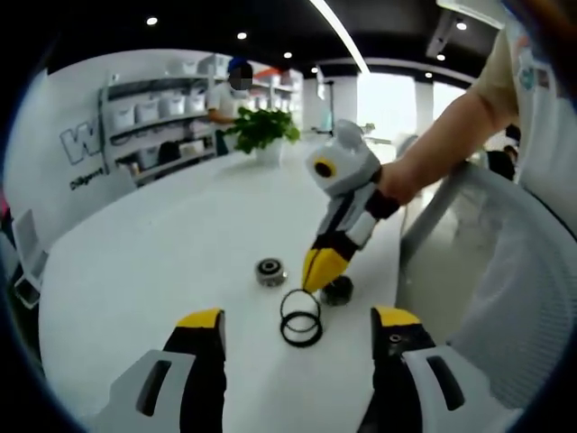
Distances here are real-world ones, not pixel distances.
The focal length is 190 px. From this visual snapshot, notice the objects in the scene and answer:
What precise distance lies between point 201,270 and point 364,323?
251 millimetres

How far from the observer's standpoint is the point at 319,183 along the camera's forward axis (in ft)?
0.780

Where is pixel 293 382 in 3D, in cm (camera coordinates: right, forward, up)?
(-0.2, 13.6, -15.2)

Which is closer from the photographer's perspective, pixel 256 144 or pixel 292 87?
pixel 256 144

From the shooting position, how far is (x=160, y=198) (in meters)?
0.598

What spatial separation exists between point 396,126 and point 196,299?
552.3 centimetres

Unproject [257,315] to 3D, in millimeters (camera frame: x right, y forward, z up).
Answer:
(-45, 208, -112)

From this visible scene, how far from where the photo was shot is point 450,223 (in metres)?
1.722

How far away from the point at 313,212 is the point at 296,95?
15.489 feet

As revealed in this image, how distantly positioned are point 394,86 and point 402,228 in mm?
5498

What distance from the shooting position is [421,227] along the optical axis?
0.964 ft

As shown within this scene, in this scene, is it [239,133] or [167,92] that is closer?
[239,133]

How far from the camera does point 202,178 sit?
78.6 cm

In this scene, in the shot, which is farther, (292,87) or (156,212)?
(292,87)

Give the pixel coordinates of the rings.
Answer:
[282,306]

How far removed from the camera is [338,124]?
19.9cm

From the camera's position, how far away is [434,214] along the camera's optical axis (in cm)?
26.9

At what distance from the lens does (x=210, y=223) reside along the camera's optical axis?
41.3cm
